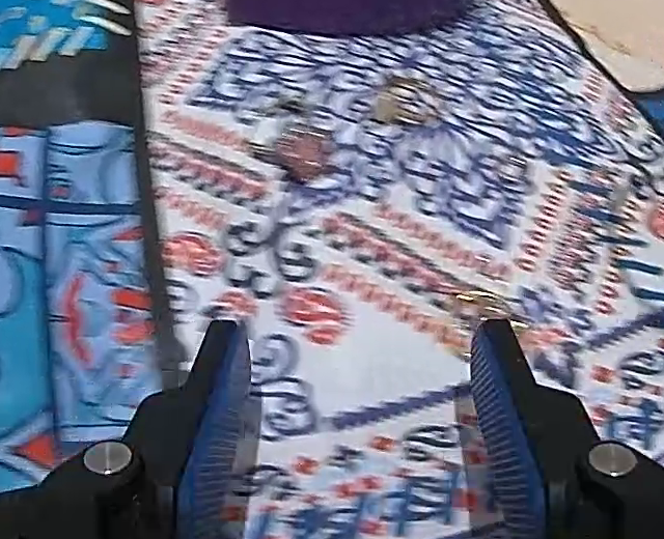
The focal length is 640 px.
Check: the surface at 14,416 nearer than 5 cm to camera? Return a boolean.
False
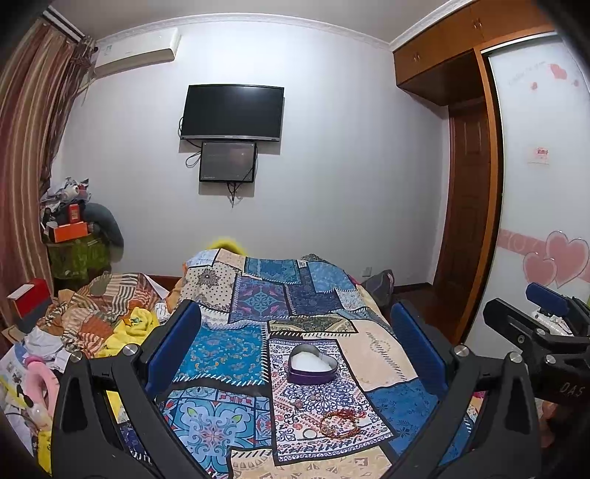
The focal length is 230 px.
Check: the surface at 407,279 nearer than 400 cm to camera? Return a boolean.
True
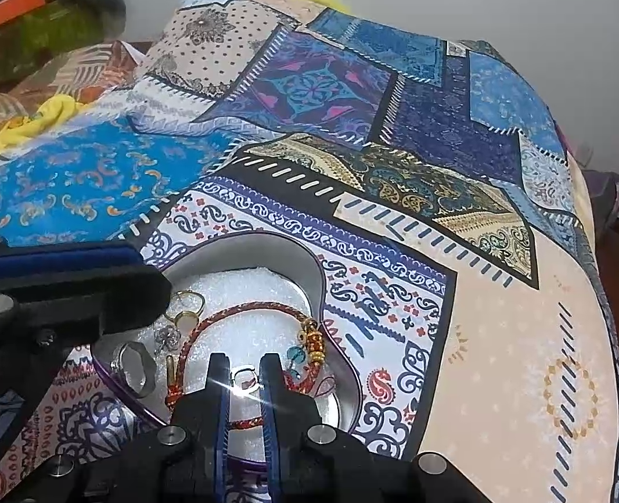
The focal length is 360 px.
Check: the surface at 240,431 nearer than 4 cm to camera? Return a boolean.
False
